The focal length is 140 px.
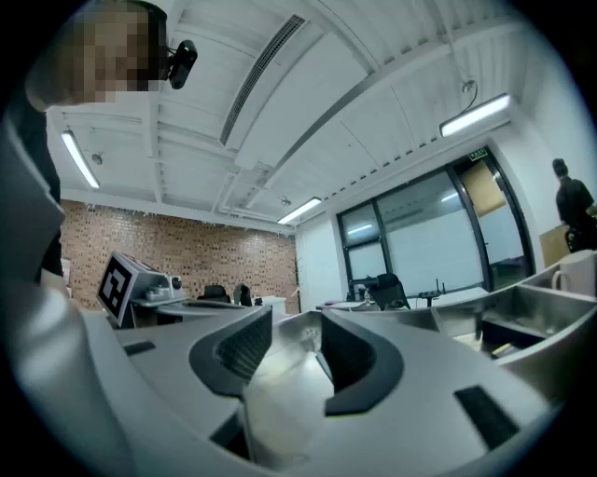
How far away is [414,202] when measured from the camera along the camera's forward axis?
2.18 m

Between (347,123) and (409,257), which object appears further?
(409,257)

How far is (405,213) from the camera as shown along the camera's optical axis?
91.15 inches

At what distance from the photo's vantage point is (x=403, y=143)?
5.644ft

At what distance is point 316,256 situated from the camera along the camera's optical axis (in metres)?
3.50

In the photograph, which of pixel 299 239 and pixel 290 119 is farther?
pixel 299 239

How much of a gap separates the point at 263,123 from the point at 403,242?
286.0 cm

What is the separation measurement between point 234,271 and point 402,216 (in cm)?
376.5

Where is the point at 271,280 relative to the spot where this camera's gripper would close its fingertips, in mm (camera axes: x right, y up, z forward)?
(-672, -1030, 3497)

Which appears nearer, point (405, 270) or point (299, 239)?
point (405, 270)

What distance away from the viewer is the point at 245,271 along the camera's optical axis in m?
3.26

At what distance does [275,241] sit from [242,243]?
0.93m

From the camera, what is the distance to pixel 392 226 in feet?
8.18

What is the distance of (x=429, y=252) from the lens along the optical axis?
1.93 metres

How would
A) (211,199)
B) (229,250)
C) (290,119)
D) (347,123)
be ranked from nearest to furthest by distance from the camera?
(290,119)
(347,123)
(211,199)
(229,250)

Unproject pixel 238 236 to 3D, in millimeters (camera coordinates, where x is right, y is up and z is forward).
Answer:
(-1466, 89, 3335)

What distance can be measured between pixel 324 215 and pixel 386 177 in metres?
1.66

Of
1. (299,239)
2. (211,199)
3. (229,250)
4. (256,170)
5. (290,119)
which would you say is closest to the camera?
(290,119)

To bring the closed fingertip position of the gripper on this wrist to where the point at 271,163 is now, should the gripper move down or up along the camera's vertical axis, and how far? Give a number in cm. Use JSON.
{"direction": "up", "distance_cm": 101.1}

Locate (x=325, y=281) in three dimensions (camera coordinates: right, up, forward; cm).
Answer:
(63.4, -97.9, 317.9)

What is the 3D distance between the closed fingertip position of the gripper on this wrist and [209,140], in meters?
2.16

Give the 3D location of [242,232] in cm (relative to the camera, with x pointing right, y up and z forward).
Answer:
(-138.1, 18.6, 343.1)

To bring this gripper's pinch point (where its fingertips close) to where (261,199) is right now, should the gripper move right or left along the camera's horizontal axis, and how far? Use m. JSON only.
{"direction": "left", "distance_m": 0.791}

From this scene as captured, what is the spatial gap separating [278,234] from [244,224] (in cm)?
105.5

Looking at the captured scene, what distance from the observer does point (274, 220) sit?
3710mm

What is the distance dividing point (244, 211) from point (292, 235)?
177.4cm

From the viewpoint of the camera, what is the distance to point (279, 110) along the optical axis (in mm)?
1002
